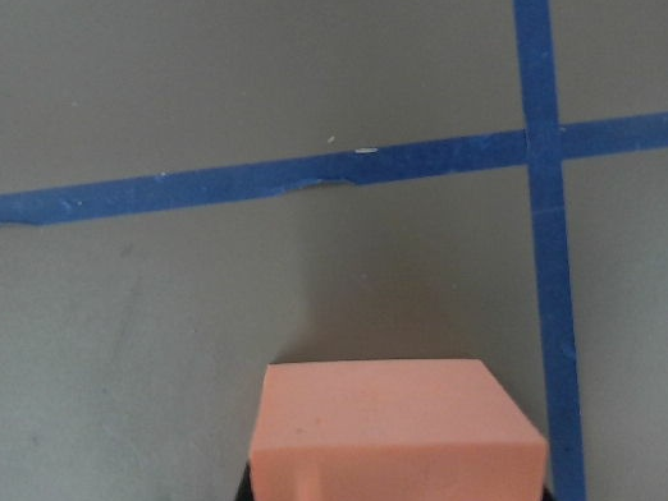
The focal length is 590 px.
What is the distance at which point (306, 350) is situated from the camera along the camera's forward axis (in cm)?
17.4

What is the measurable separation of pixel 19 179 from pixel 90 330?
4.6cm

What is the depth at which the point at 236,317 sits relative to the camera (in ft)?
0.565

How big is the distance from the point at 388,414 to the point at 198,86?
10.1 centimetres

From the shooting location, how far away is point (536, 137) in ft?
0.553

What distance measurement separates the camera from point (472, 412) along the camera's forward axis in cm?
13.1

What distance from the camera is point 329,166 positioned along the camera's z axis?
16.8 cm

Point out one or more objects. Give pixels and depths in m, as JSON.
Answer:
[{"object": "orange block", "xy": [394, 456], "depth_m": 0.116}]

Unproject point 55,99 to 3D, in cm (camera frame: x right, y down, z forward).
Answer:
(-7.6, -4.1, 16.5)

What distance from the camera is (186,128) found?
16.6 cm

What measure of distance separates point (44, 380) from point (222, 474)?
2.33 inches

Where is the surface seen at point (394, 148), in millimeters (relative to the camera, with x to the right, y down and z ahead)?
(17, -29, 168)

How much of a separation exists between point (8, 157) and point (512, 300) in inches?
5.84

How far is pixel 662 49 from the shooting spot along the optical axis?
167mm

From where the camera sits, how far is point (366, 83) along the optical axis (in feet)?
0.545
